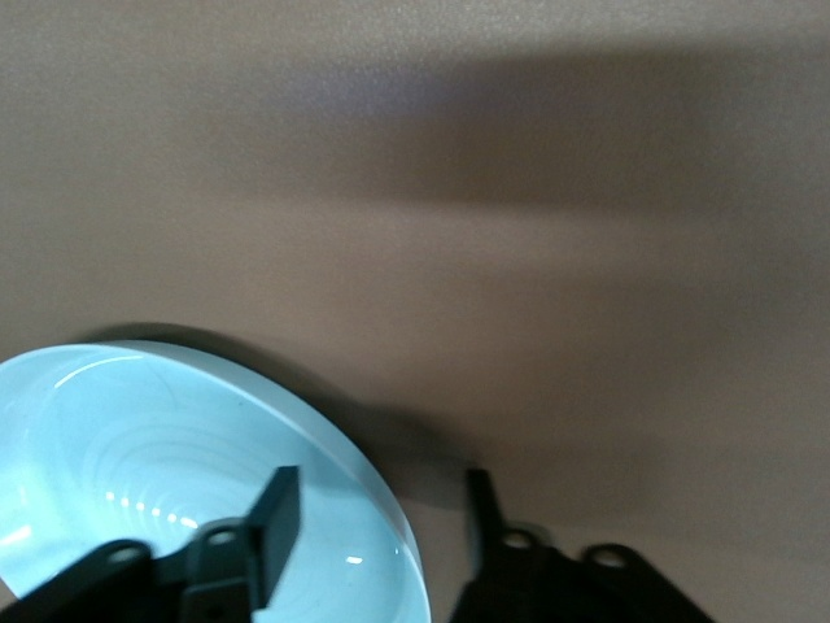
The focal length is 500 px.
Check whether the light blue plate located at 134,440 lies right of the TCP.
no
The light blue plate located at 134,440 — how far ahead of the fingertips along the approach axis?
17 millimeters
